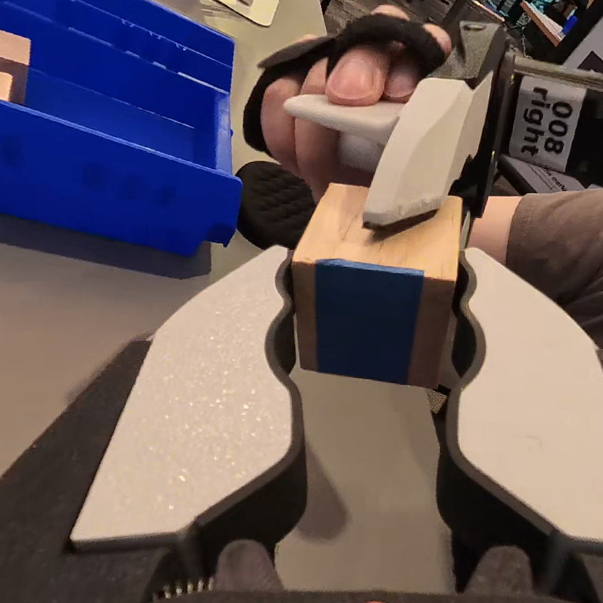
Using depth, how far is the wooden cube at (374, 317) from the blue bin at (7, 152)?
The distance separating the wooden cube at (374, 317) and the blue bin at (7, 152) is roughly 312 mm.
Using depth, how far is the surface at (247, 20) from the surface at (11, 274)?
The distance separating the surface at (247, 20) and the surface at (11, 274) is roughly 686 mm.
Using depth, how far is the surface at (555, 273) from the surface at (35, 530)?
The distance separating the surface at (555, 273) and the surface at (35, 530) is roughly 419 mm.
